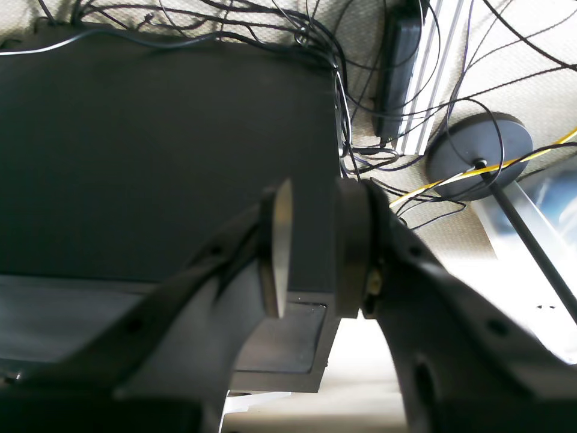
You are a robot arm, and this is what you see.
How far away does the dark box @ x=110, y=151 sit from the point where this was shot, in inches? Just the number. 13.0
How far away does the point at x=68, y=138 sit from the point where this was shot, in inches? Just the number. 13.5
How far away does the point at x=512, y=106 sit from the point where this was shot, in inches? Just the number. 24.3
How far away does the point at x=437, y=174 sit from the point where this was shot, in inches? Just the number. 28.2
